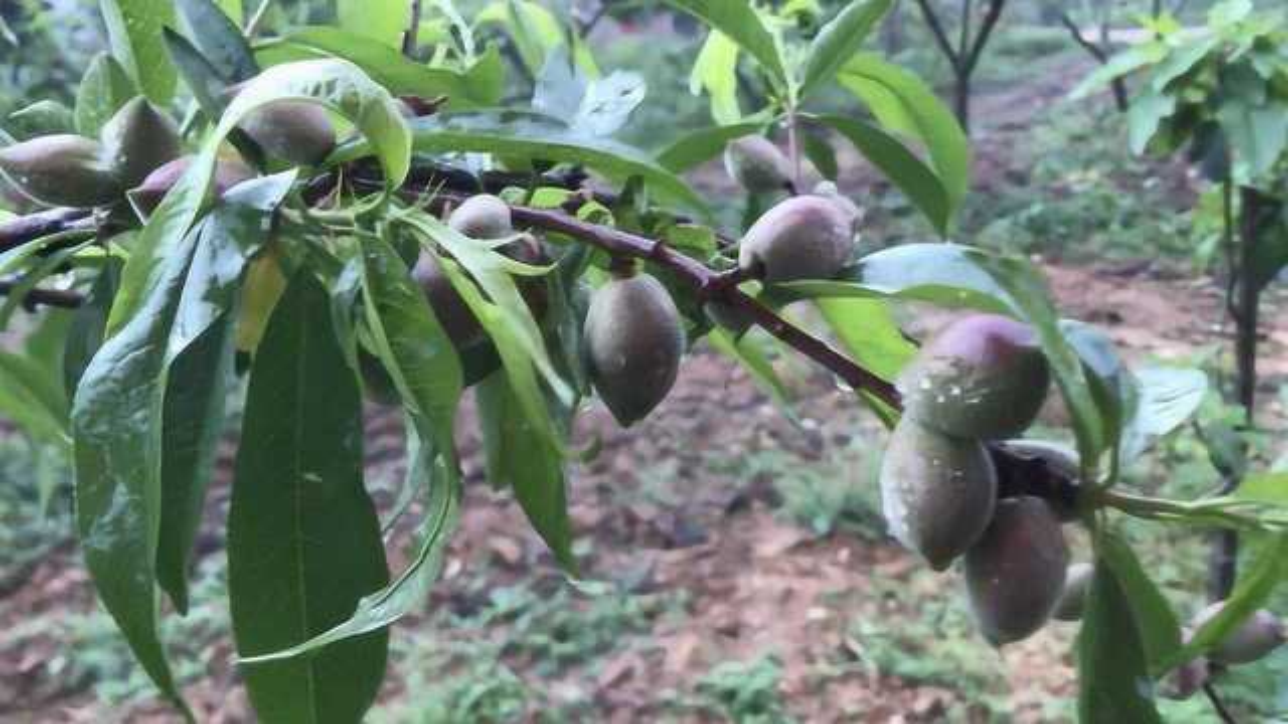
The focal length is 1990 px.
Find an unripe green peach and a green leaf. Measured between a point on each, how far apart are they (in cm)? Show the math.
Unripe green peach: pixel (936, 491), depth: about 43.8 cm
Green leaf: pixel (206, 367), depth: about 47.5 cm
Offset across the image: about 17.1 cm
Depth offset = 47.5 - 43.8 = 3.7 cm
Straight-line distance = sqrt(offset across the image^2 + depth offset^2) = sqrt(17.1^2 + 3.7^2) = 17.5 cm
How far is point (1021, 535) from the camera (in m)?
0.45
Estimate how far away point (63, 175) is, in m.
0.48
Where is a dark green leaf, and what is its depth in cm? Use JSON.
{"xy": [129, 463], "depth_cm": 43.1}
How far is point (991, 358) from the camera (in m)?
0.44
